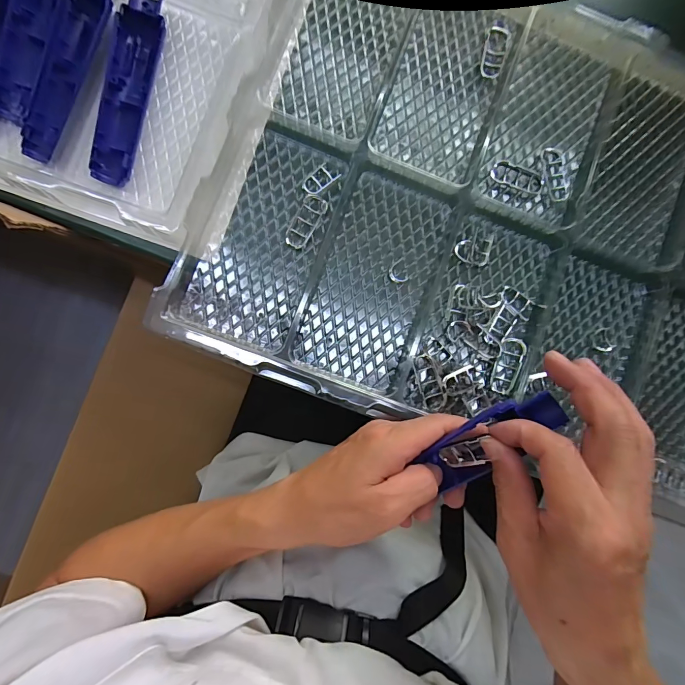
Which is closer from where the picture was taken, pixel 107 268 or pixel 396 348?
pixel 396 348

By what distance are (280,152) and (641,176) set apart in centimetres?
35.9

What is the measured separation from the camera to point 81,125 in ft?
1.064

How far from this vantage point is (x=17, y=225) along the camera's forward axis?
11.20 inches

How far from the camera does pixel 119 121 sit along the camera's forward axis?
0.330 m

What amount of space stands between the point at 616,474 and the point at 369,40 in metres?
0.414

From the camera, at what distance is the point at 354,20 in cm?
36.0

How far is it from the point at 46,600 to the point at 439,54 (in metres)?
0.571

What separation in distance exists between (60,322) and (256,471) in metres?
0.457

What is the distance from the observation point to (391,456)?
0.819 ft

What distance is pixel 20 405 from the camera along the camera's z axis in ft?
2.032

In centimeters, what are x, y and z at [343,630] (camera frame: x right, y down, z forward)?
(0.1, 22.0, 28.4)

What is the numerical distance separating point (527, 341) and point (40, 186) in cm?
44.5

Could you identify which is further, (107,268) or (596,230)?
(107,268)

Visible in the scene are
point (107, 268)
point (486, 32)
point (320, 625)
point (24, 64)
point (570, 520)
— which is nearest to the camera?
point (570, 520)

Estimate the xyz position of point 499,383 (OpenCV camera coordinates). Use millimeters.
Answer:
(148, 39, 350)

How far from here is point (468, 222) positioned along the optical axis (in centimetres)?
35.7

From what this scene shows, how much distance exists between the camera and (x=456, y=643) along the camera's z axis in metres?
0.312

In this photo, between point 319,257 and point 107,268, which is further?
point 107,268

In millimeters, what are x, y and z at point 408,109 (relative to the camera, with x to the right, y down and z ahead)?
(63, -225, 359)

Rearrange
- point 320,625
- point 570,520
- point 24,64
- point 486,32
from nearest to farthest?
point 570,520, point 320,625, point 24,64, point 486,32

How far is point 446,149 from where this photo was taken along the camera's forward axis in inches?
14.18

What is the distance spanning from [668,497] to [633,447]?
230mm
